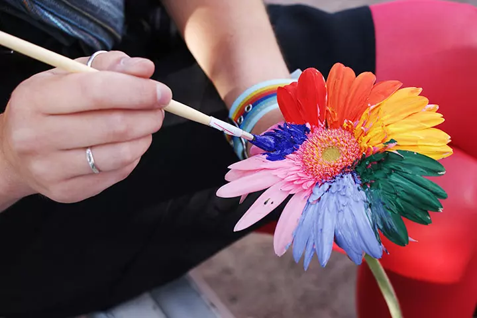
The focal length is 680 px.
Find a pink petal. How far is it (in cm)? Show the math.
Position in the image: (248, 184)
Opposite edges: (216, 193), (279, 177)
Size in the image = sqrt((279 - 216)^2 + (193 - 177)^2) = 65 px
Physical size: about 3.0 cm
Distance = focal length * physical size / size in the image = 680 * 3.0 / 65 = 31.4 cm
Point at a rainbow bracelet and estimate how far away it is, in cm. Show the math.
Position in the image: (254, 108)
Opposite edges: (230, 143), (297, 69)
Size in the image = sqrt((297 - 230)^2 + (143 - 69)^2) = 100 px
Physical size: about 5.9 cm
Distance = focal length * physical size / size in the image = 680 * 5.9 / 100 = 40.1 cm
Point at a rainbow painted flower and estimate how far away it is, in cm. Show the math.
Position in the image: (344, 165)
Opposite edges: (236, 224), (441, 117)
Size in the image = sqrt((441 - 236)^2 + (224 - 117)^2) = 231 px
Physical size: about 10.5 cm
Distance = focal length * physical size / size in the image = 680 * 10.5 / 231 = 30.9 cm
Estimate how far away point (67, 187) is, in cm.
32.5
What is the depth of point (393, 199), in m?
0.294
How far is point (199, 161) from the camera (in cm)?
47.4
